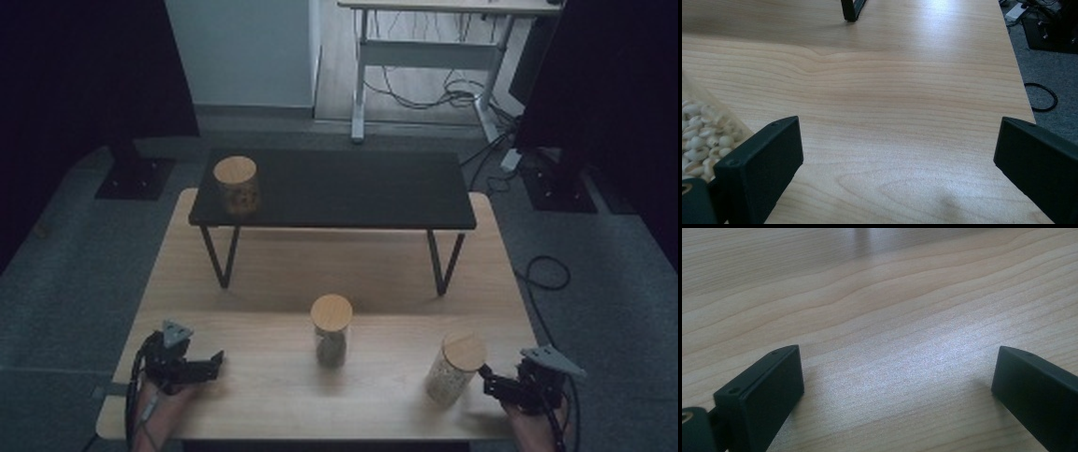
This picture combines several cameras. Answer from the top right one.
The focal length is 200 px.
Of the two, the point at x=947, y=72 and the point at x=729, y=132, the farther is the point at x=947, y=72.
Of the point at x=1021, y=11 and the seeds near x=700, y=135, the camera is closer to the seeds near x=700, y=135.
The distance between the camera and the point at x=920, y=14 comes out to 24.2 cm.
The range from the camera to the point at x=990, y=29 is 22.1 cm.
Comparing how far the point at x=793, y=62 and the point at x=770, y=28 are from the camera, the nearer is the point at x=793, y=62.
